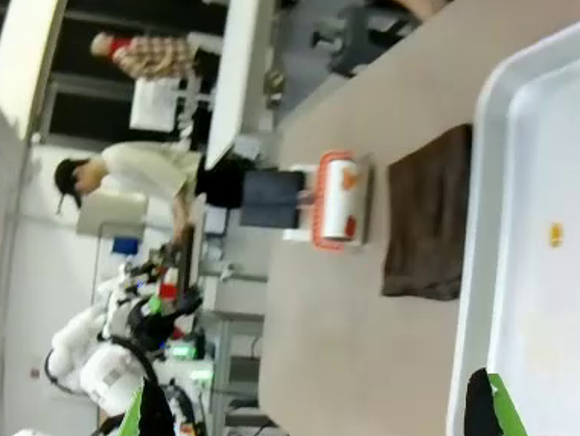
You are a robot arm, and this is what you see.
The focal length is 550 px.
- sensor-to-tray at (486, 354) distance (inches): 17.6
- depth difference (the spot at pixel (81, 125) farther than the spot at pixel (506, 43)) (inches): 221.9
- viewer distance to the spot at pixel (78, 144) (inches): 239.2
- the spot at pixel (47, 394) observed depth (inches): 211.9
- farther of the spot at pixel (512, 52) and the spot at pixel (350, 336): spot at pixel (350, 336)
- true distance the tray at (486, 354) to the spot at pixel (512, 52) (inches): 10.9
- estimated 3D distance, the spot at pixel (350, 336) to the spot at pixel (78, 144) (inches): 235.6
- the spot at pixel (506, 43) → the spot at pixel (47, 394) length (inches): 236.4
